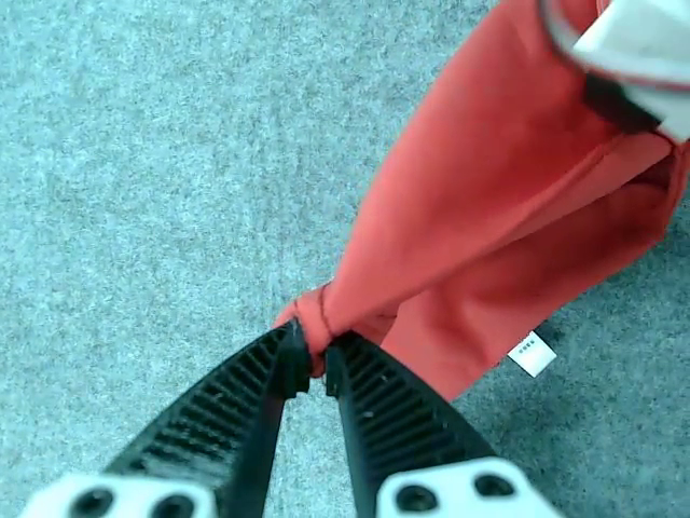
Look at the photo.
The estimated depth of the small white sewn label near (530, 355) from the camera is 9 inches.
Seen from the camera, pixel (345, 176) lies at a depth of 10 inches.
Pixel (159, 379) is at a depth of 11 inches.
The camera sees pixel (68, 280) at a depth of 12 inches.
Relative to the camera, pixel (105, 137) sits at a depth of 12 inches.
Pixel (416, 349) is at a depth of 8 inches.
